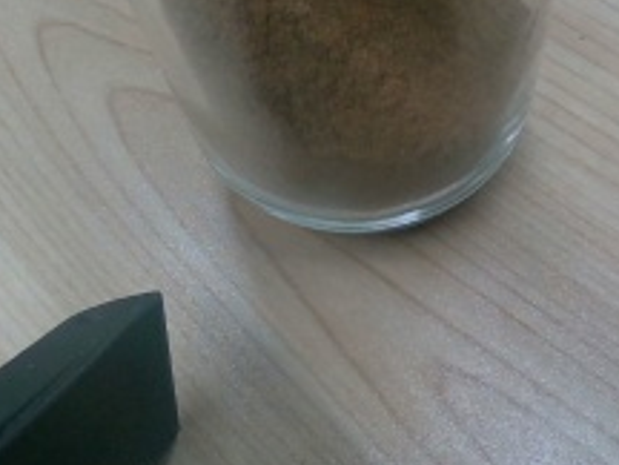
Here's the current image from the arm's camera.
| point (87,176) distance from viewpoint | 100 mm |
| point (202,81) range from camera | 68 mm |
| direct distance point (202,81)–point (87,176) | 39 mm |
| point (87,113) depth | 106 mm |
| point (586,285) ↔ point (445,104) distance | 32 mm |
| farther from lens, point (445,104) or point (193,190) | point (193,190) |
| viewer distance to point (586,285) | 77 mm |
